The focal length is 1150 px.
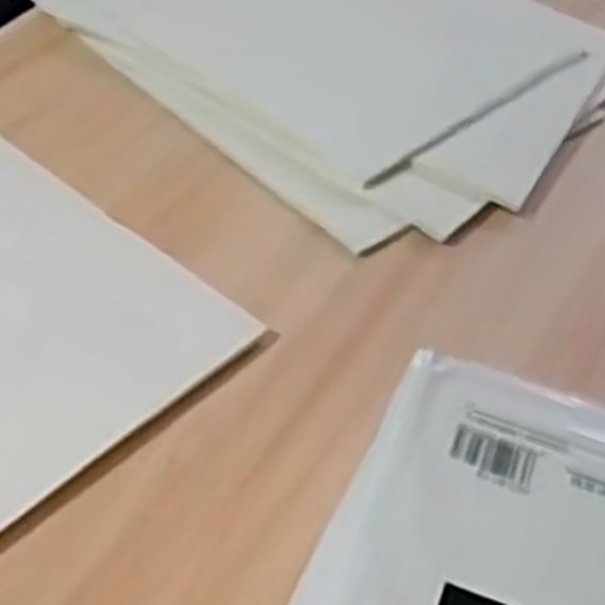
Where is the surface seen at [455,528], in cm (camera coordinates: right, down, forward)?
(9.2, 13.6, 68.9)

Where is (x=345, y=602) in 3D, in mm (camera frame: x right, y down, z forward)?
(24, 170, 648)

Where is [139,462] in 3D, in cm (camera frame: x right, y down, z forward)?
(-12.0, 11.8, 84.3)

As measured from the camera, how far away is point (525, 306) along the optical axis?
994mm

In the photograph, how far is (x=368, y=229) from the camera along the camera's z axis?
105.4 cm

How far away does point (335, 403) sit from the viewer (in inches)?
35.49

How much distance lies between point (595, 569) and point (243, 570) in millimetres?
238

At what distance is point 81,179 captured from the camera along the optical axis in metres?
1.058

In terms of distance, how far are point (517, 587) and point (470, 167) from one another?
53.0 centimetres

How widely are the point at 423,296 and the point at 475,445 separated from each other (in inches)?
10.85

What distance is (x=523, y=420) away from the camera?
2.489 feet

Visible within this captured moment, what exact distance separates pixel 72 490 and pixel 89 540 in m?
0.043

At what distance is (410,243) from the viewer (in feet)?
3.443

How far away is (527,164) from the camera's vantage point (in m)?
1.126

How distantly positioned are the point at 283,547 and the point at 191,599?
0.074 metres

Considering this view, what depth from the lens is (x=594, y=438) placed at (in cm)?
76.0

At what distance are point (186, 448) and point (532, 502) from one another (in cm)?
27.3

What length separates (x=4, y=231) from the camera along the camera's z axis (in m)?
1.010
